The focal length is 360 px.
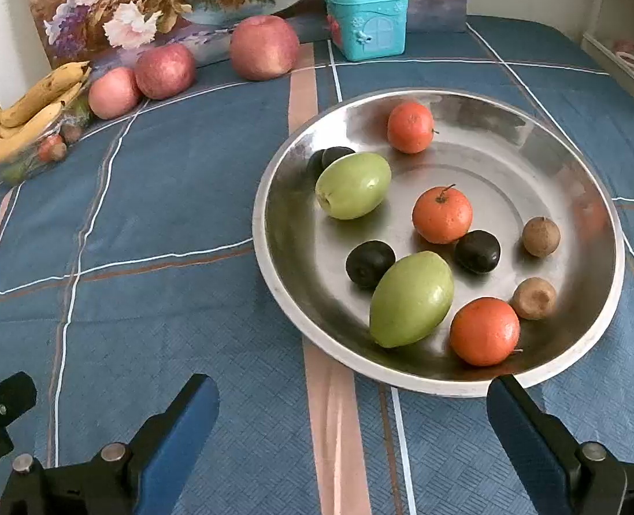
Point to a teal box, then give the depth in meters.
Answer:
(367, 21), 0.305 meters

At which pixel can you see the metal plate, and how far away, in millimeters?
[603,252], 162 millimeters

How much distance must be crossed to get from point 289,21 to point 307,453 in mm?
447

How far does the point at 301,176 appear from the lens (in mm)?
238

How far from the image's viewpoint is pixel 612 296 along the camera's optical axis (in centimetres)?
13.9

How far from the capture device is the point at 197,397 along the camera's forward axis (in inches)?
3.65

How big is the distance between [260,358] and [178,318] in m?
0.063

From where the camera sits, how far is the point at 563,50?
347mm

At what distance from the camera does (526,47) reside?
0.348 meters

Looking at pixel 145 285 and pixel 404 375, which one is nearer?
pixel 404 375

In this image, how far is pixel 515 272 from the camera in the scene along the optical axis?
0.191 m

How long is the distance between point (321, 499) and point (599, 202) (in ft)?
0.796

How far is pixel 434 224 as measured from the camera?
0.192 meters

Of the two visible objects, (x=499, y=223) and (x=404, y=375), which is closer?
(x=404, y=375)

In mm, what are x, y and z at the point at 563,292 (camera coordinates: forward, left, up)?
(173, -146, -19)

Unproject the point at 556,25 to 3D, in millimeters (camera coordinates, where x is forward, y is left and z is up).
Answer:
(396, -385, 404)

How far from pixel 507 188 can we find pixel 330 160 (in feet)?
0.420

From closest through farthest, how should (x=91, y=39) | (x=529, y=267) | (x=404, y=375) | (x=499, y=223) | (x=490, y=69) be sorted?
(x=404, y=375), (x=529, y=267), (x=499, y=223), (x=490, y=69), (x=91, y=39)

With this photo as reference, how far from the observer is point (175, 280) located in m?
0.226
